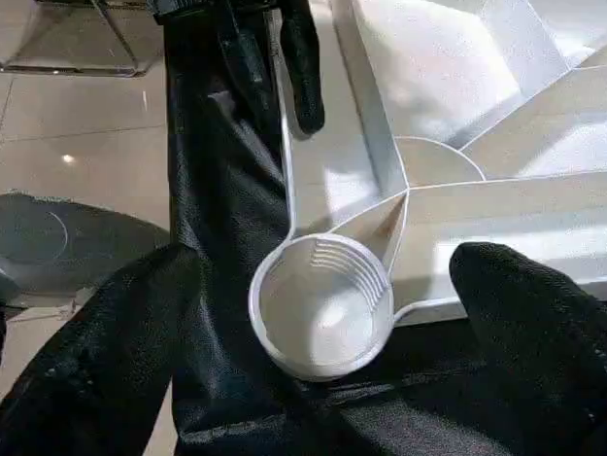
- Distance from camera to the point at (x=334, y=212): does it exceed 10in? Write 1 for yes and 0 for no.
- 0
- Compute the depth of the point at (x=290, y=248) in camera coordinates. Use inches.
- 6.2in
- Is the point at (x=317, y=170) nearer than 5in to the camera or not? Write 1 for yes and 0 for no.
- 0
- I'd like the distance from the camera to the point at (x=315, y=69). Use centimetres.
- 20.5cm
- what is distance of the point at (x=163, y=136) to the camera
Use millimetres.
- 1109mm
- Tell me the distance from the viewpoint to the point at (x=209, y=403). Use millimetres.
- 162mm
